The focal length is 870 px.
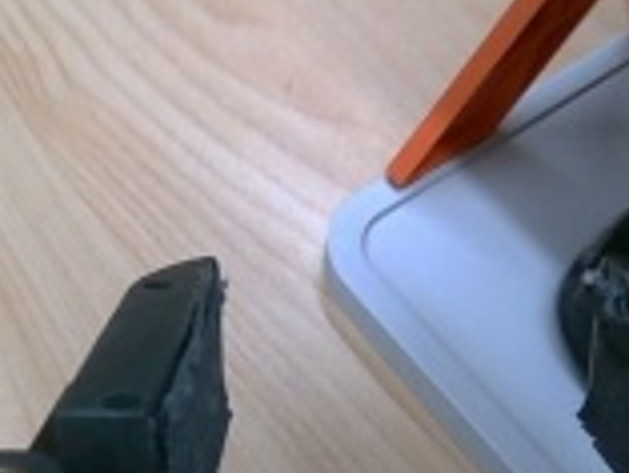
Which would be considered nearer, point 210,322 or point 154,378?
point 154,378

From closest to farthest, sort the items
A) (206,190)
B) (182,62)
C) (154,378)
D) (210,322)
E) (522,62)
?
(154,378)
(210,322)
(522,62)
(206,190)
(182,62)

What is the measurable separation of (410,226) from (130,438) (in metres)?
0.175

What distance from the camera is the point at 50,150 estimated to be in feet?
0.843

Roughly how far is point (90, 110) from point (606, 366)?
204mm

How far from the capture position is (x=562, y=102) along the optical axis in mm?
267

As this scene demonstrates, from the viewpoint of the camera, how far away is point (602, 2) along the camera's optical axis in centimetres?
31.1

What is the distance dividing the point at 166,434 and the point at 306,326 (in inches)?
6.24

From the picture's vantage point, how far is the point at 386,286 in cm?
22.8

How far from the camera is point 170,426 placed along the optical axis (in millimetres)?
74

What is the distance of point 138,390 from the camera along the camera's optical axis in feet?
0.243

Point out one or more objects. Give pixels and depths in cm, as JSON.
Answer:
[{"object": "white bottom tray", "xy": [490, 322], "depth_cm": 22.4}]

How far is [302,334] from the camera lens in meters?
0.229

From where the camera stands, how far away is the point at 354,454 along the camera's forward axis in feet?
0.696

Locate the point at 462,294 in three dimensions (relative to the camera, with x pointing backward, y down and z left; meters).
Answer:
(-0.228, 0.015, -0.039)

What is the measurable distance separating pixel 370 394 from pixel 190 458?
0.143m

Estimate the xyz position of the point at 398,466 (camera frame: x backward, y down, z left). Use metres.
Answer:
(-0.211, 0.056, -0.021)

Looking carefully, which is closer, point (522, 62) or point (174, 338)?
point (174, 338)
